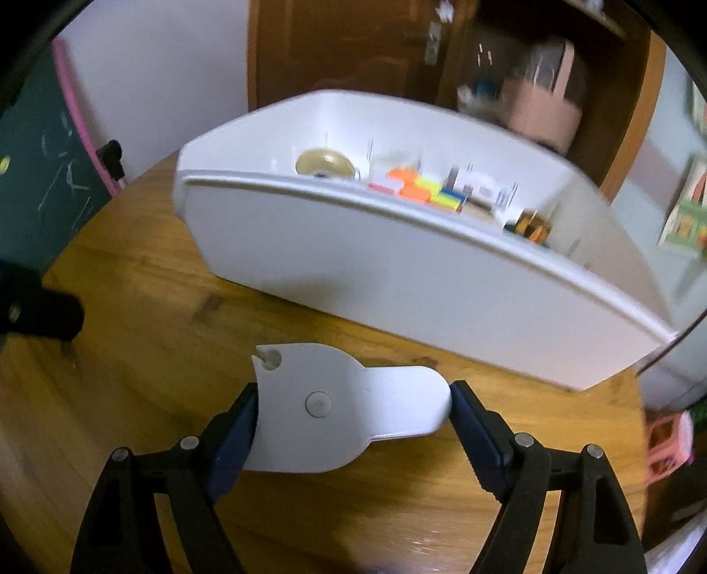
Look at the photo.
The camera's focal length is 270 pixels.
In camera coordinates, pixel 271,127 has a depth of 18.5 cm.
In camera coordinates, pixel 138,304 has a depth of 15.2 cm.
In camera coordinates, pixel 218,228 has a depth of 13.3 cm.
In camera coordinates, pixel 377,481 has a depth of 11.1 cm.
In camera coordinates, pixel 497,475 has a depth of 6.4 cm.
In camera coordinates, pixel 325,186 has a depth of 9.7 cm.
